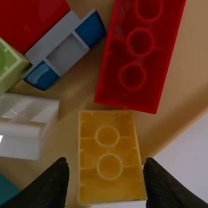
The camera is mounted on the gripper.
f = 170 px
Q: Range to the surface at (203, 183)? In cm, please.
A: around 12.4 centimetres
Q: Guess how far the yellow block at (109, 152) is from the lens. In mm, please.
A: around 86 millimetres
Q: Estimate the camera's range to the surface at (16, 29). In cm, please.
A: around 7.5 centimetres
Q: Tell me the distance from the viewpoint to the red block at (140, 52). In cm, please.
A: around 8.2 centimetres
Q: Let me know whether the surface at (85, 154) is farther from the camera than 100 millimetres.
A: nope
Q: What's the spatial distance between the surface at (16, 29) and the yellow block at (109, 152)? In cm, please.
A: around 7.2 centimetres
